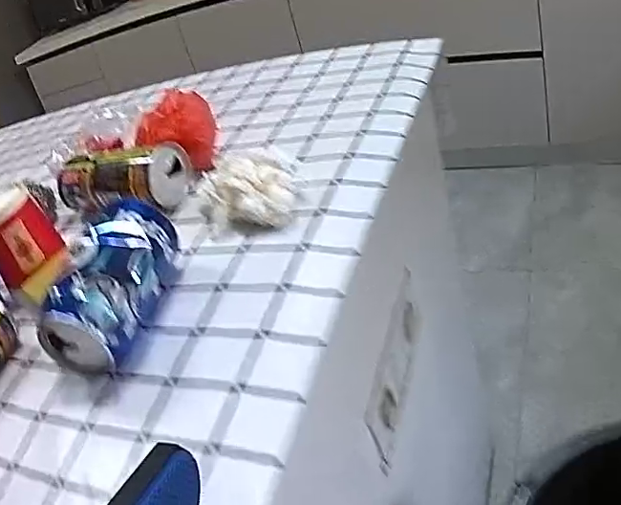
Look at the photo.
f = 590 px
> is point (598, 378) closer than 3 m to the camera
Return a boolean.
True
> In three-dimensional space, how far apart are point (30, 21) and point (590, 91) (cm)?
243.3 cm
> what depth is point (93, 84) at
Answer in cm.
223.5 cm
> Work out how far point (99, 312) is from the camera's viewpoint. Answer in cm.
32.2 cm
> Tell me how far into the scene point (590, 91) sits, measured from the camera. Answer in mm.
1649 mm
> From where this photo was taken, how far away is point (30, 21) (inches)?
95.2 in
